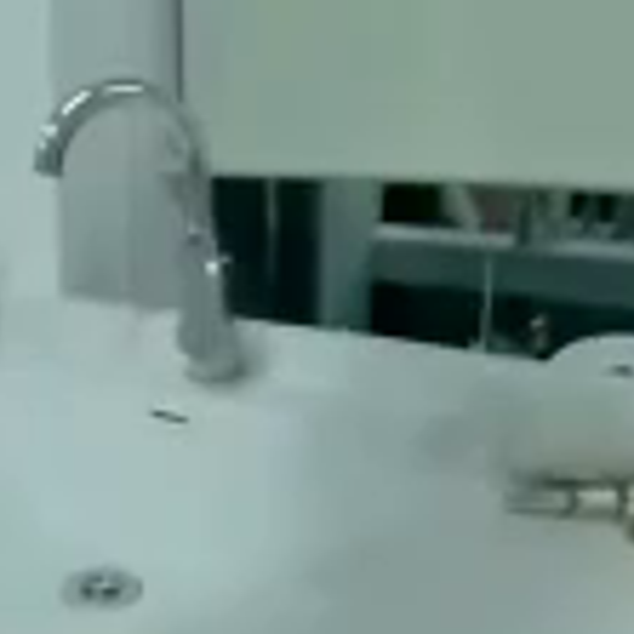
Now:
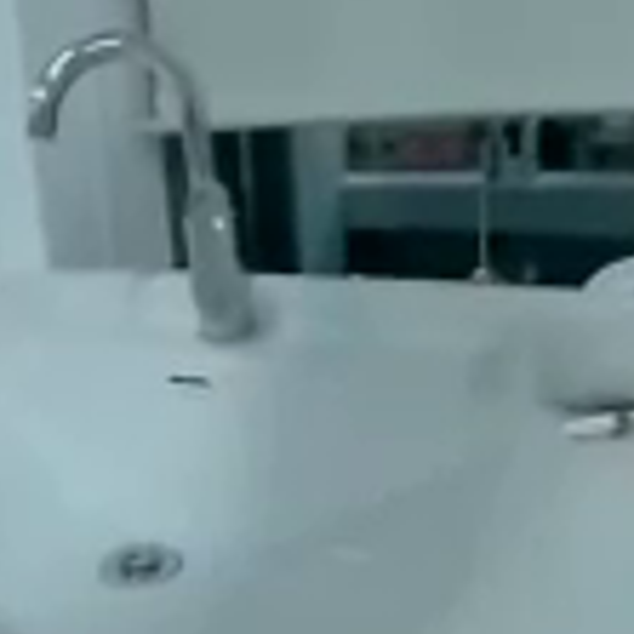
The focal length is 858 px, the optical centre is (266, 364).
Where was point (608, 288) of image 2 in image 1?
[570, 364]
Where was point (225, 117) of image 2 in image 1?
[237, 165]
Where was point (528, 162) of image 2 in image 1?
[559, 229]
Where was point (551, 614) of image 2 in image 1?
out of view
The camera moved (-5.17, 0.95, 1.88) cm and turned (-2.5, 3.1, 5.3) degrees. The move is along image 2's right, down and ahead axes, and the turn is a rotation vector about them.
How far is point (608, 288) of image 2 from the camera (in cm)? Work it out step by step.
In image 1: (570, 364)
Lens distortion: too large to triangulate
Estimated depth ~ 52.8 cm
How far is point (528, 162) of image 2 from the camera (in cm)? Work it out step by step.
In image 1: (559, 229)
Lens distortion: too large to triangulate
Estimated depth ~ 136.9 cm
